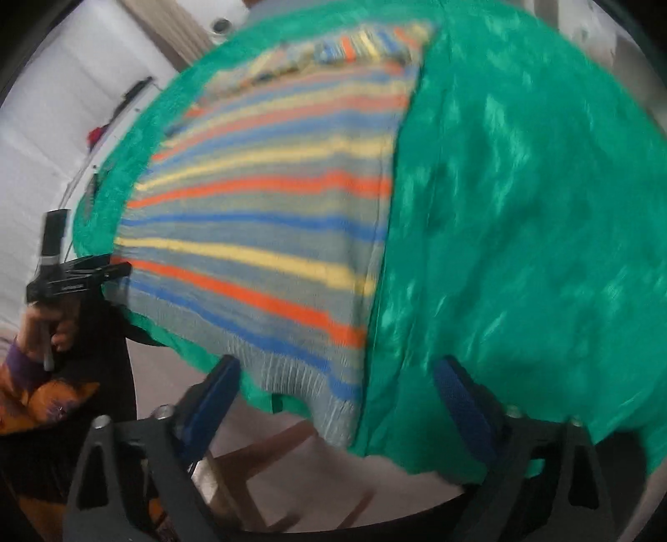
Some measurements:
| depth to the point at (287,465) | 812 mm |
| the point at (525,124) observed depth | 118 mm |
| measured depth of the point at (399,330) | 109 mm |
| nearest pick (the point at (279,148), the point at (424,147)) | The point at (424,147) |
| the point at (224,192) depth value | 171 mm |
